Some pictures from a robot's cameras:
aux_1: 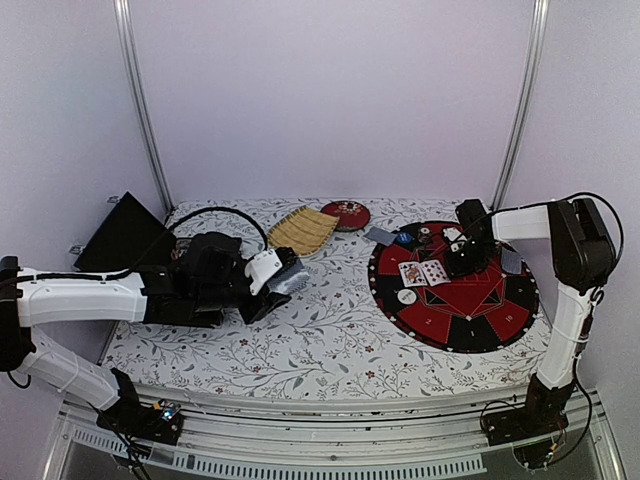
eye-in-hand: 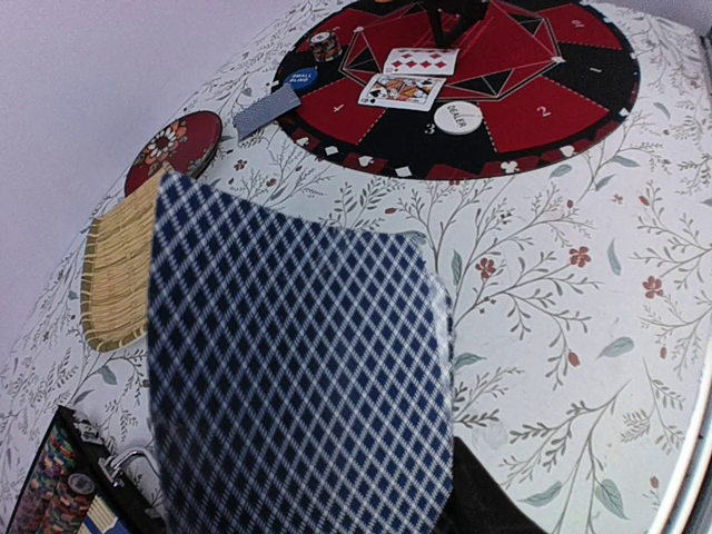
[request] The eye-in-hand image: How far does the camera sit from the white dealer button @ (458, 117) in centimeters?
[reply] 33.8 centimetres.
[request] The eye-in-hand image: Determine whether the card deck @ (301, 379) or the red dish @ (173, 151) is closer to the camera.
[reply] The card deck.
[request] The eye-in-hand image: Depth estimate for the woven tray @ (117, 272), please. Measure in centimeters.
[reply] 36.1 centimetres.
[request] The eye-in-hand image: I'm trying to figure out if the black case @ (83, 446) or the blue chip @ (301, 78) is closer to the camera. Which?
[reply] The black case.
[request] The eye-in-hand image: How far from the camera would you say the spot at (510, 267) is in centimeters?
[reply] 25.8 centimetres.
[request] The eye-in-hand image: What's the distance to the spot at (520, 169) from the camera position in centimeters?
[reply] 29.4 centimetres.
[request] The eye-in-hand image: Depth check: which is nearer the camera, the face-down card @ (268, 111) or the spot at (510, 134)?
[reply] The spot at (510, 134).
